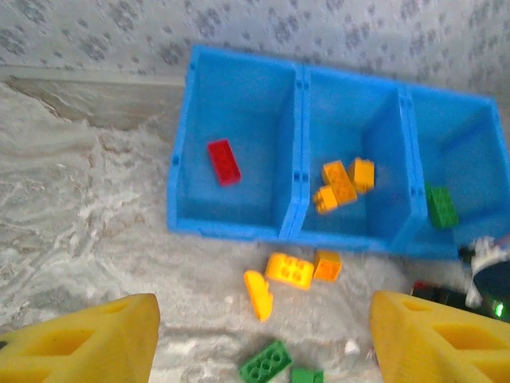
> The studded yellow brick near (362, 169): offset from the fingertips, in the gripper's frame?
15.4 cm right, 10.5 cm down, 38.3 cm forward
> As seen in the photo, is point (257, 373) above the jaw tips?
no
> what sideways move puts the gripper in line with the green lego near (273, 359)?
1.5 cm right
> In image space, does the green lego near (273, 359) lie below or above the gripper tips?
below
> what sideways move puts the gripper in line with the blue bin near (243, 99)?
3.1 cm left
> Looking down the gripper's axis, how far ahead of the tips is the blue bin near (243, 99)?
43.6 cm
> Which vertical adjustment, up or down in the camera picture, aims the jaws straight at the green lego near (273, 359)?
down
